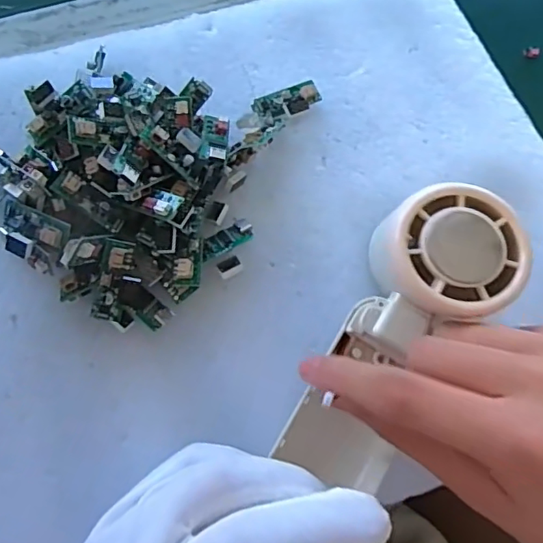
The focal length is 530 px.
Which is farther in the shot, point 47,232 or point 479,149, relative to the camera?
point 479,149

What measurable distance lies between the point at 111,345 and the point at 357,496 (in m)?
0.122

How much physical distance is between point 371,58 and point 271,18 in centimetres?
6.6

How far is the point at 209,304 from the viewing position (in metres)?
0.264

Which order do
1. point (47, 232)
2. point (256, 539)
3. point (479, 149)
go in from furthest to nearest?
point (479, 149) > point (47, 232) > point (256, 539)

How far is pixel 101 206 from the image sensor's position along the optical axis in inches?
9.61

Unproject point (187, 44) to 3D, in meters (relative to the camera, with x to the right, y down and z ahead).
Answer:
(-0.052, -0.139, 0.298)

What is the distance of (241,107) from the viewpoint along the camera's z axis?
0.948 ft

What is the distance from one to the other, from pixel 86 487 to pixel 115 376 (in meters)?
0.047

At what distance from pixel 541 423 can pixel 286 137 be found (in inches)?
6.71

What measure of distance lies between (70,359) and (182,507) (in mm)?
94

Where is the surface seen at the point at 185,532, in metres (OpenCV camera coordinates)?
(-0.031, 0.083, 0.194)

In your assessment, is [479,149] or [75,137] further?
[479,149]

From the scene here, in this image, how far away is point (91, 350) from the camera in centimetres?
25.5

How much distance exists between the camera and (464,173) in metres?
0.308

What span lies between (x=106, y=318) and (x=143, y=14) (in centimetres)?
21.4

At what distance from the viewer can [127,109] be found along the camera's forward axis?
0.252 meters

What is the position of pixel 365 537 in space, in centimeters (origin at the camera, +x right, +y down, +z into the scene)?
(2.6, 8.1, 19.7)

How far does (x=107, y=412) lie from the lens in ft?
0.835

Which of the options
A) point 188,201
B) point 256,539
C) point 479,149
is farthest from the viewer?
point 479,149

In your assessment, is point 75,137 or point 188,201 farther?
point 188,201

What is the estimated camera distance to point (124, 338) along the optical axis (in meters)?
0.256

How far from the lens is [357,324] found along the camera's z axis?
0.256 metres
